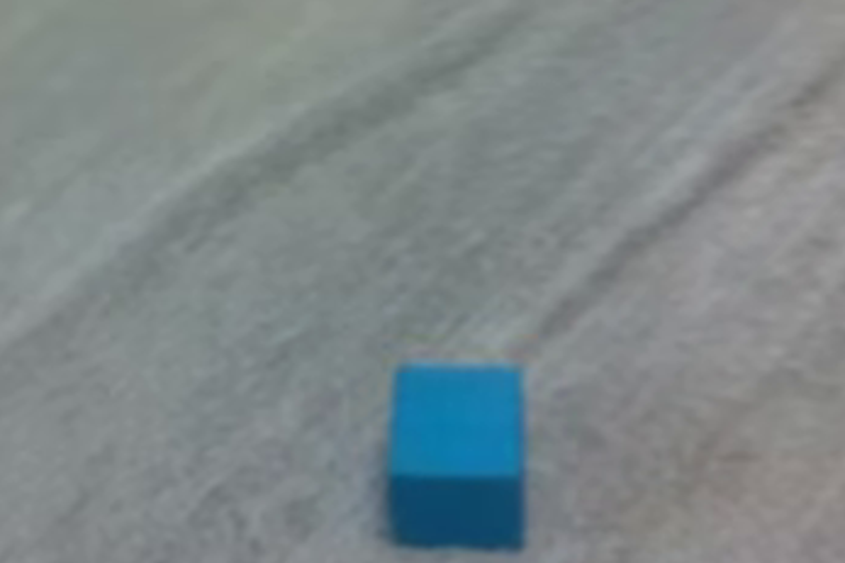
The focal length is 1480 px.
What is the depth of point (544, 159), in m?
0.56
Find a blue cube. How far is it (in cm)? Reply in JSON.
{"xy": [456, 417], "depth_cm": 44.0}
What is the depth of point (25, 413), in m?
0.51
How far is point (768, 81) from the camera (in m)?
0.57
